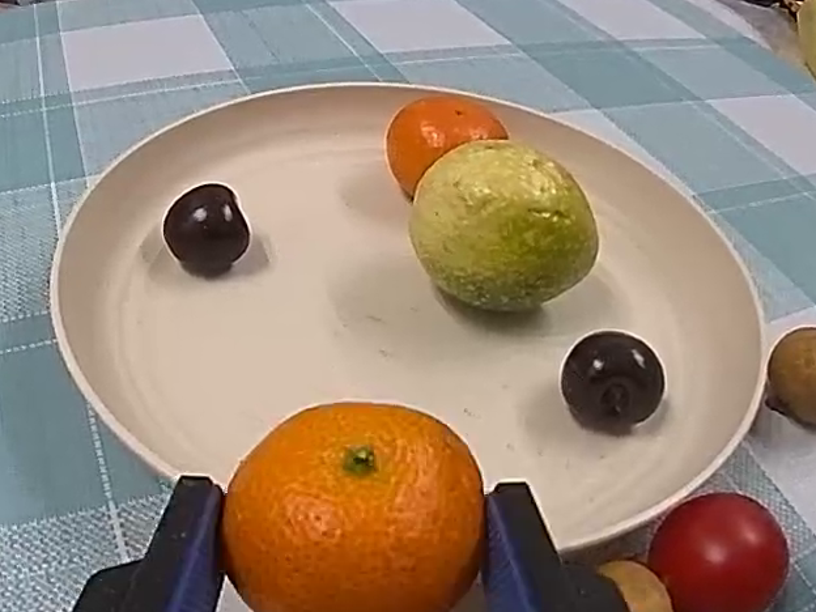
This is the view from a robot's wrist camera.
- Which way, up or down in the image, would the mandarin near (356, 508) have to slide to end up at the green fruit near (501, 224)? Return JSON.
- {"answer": "up"}
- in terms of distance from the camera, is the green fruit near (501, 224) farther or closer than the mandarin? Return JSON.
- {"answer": "farther"}
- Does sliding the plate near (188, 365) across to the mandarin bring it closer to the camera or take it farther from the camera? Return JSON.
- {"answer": "closer"}
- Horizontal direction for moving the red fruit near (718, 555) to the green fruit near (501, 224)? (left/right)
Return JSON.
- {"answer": "left"}
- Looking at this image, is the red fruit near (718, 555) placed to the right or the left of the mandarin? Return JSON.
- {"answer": "right"}
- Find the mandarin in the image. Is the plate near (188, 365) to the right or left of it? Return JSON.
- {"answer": "left"}
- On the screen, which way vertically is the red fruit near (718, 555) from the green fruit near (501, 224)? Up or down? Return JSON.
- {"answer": "down"}
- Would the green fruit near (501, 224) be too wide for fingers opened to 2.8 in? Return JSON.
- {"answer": false}
